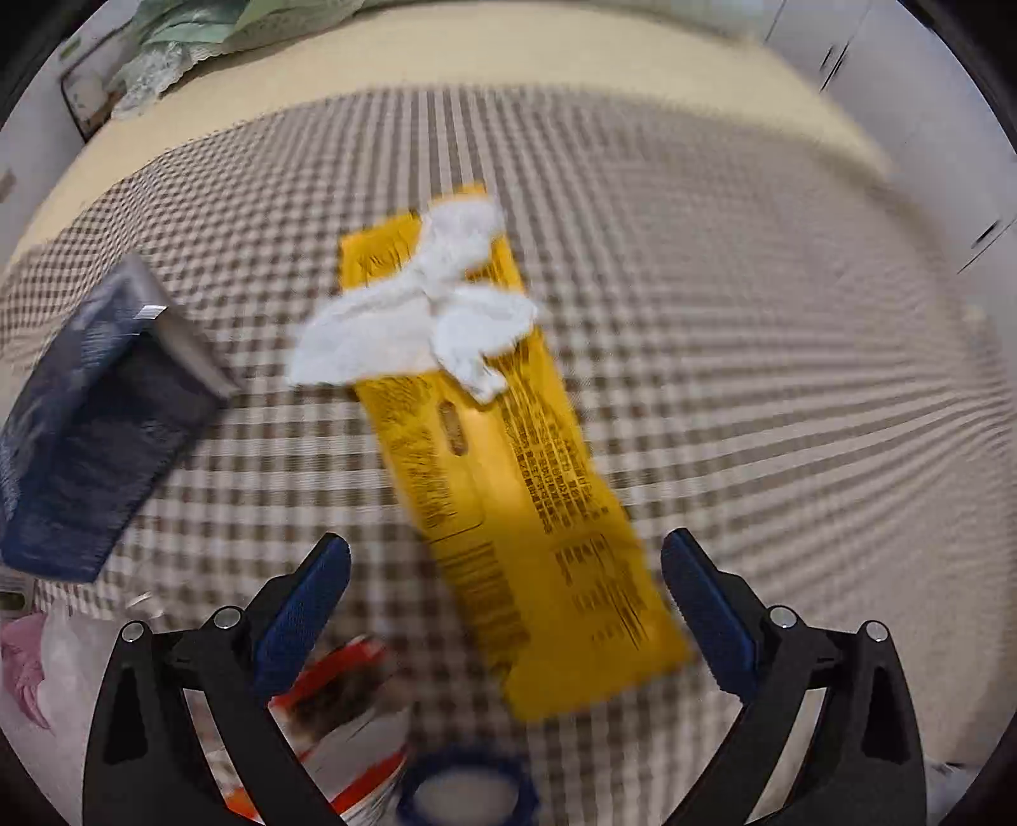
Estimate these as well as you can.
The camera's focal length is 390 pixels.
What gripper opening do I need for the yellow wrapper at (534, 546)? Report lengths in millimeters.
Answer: 67 millimeters
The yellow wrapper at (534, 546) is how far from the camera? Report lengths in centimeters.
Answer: 13.1 centimeters
